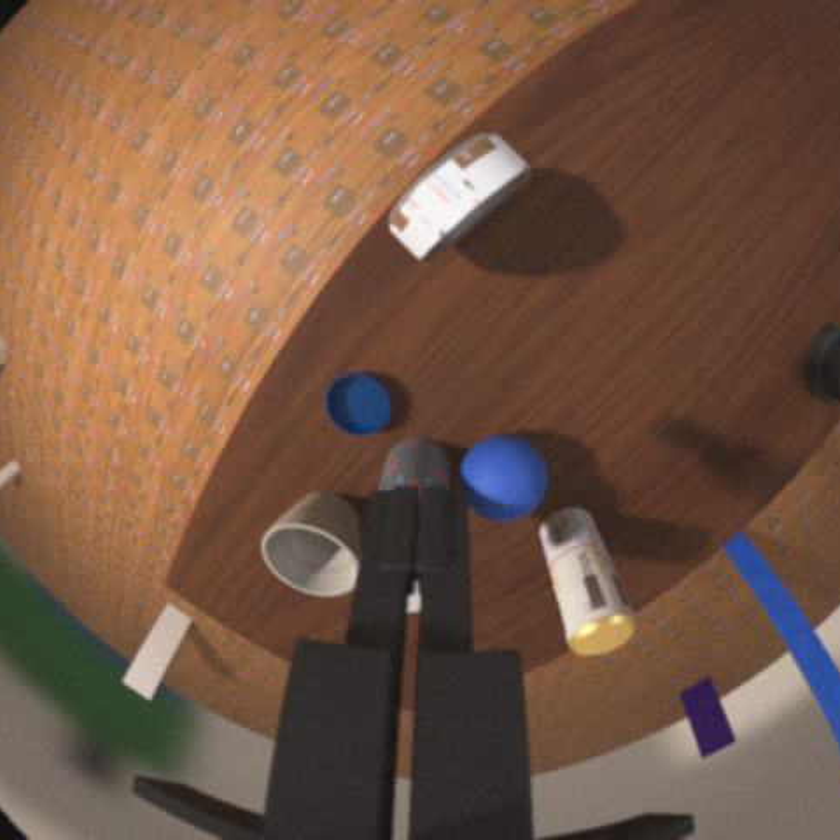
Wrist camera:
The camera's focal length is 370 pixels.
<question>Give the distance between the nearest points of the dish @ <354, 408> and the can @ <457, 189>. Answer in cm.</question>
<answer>9.5 cm</answer>
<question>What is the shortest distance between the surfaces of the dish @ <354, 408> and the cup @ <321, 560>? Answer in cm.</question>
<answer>6.9 cm</answer>
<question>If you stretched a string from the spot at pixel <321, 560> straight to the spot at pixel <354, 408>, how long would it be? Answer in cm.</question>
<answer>15.7 cm</answer>
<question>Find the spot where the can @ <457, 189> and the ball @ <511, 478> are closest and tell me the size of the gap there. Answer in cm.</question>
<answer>13.1 cm</answer>
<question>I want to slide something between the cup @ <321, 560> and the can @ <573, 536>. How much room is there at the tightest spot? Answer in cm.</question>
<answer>16.0 cm</answer>
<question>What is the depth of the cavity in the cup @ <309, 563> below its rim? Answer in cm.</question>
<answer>5.9 cm</answer>
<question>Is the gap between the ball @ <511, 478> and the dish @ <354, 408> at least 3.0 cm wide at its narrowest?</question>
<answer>yes</answer>
